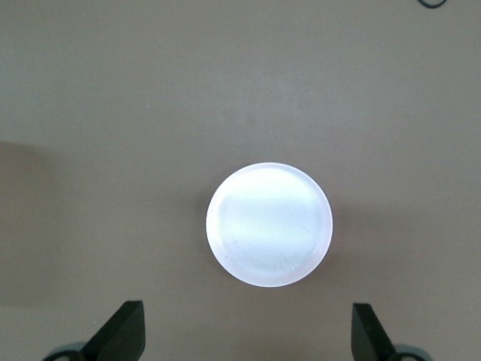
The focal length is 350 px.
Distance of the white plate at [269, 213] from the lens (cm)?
approximately 52.4 cm
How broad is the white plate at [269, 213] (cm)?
approximately 18.3 cm
